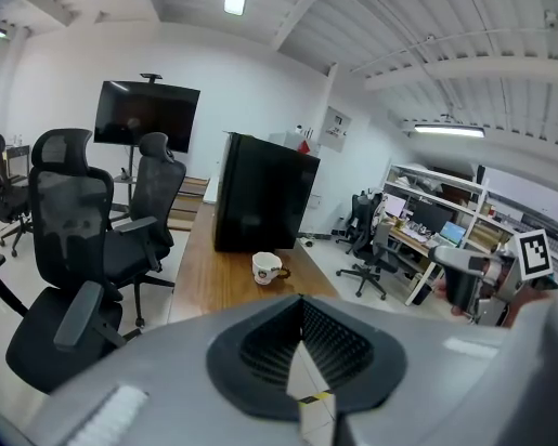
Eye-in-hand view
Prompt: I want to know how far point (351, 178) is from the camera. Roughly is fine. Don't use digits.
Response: two hundred sixty-three centimetres

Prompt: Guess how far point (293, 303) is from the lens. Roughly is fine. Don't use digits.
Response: ten centimetres

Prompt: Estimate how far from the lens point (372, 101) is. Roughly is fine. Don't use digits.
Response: two hundred eleven centimetres

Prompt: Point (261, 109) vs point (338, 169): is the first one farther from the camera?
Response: no

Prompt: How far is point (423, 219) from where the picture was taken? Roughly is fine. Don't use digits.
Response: one hundred ninety-eight centimetres

